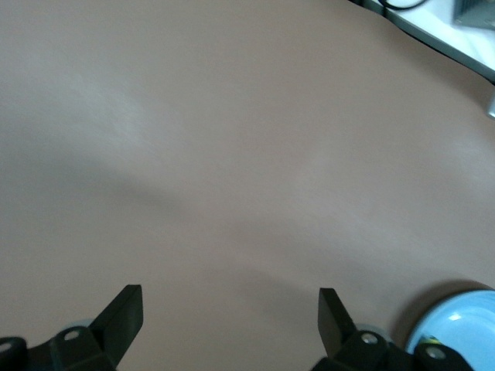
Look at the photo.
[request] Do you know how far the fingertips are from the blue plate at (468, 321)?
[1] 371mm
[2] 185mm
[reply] [1]
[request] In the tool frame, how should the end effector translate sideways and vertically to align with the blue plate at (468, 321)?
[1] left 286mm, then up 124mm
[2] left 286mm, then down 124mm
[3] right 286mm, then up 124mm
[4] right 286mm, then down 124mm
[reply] [4]
